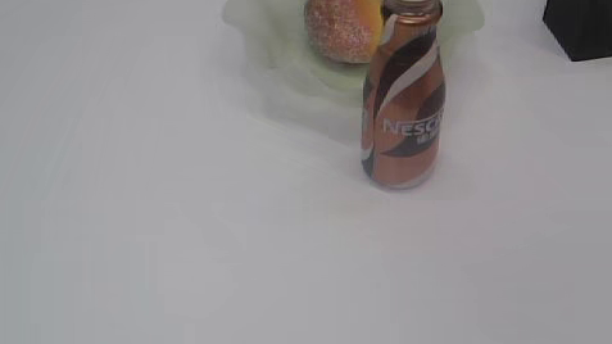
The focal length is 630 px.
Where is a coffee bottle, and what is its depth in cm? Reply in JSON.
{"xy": [403, 91], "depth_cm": 40.8}
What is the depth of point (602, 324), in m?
0.401
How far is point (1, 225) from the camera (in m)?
0.463
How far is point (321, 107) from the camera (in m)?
0.538
